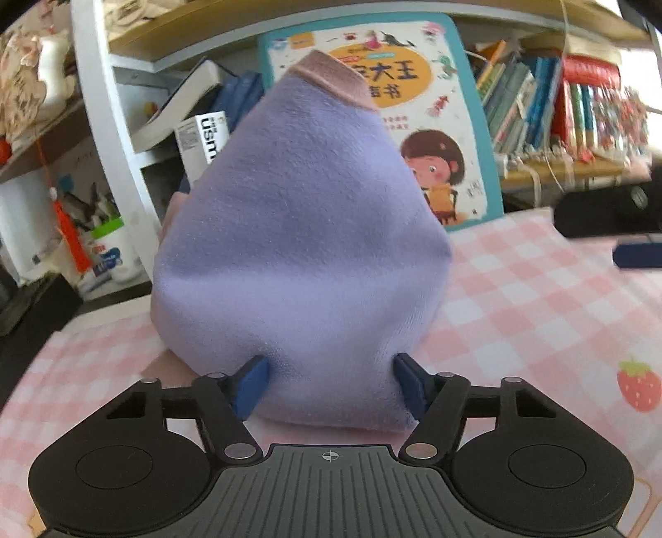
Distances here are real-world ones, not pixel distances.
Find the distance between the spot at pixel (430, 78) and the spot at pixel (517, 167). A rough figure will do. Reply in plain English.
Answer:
Close to 7 in.
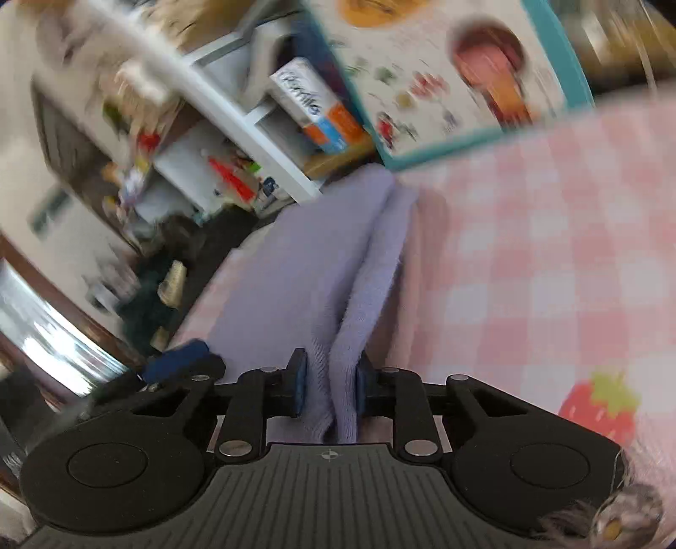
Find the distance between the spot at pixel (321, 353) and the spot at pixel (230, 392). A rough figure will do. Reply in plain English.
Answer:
Close to 2 in.
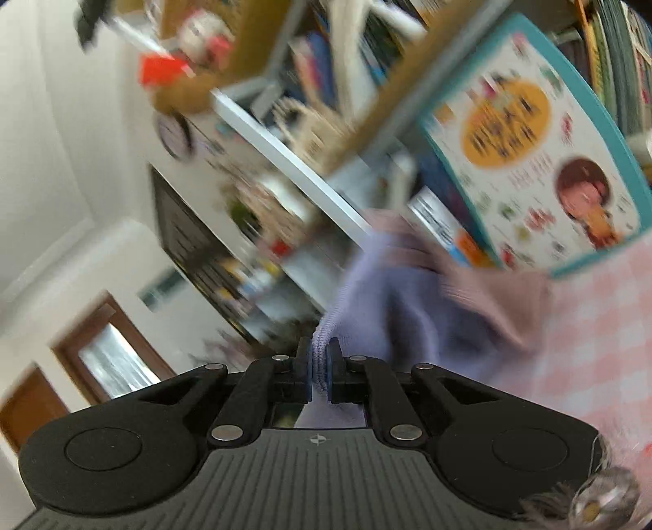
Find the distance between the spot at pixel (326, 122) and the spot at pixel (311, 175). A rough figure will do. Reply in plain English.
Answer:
Close to 4 in.
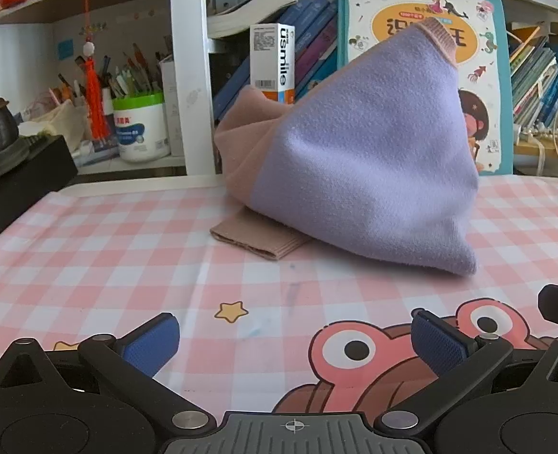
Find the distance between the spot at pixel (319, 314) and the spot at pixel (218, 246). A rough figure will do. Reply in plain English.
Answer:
Close to 4 in.
